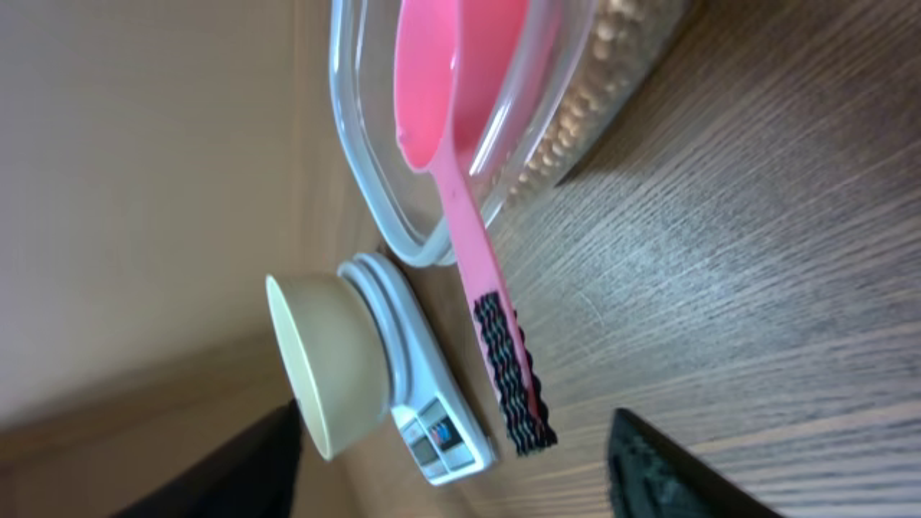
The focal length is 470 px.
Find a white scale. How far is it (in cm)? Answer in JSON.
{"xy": [446, 439], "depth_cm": 37.5}
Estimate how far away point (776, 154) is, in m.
0.132
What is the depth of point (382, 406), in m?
0.383
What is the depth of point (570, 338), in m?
0.235
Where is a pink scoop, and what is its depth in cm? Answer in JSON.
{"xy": [442, 42], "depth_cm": 18.2}
